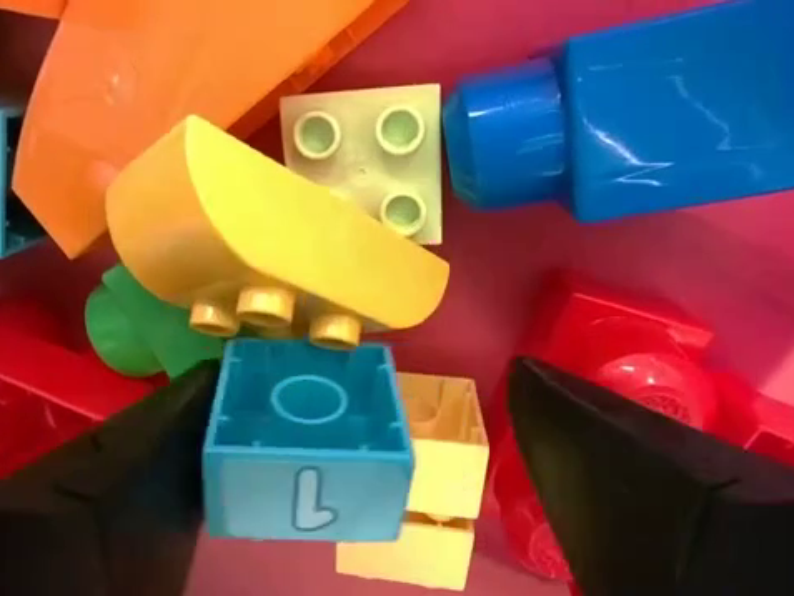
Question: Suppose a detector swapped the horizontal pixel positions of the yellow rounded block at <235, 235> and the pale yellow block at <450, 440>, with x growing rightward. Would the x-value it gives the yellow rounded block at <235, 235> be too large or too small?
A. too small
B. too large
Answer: B

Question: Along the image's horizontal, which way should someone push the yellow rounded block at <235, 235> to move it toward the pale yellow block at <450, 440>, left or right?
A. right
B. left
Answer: A

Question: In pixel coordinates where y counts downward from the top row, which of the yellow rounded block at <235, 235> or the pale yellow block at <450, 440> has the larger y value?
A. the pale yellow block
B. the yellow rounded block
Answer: A

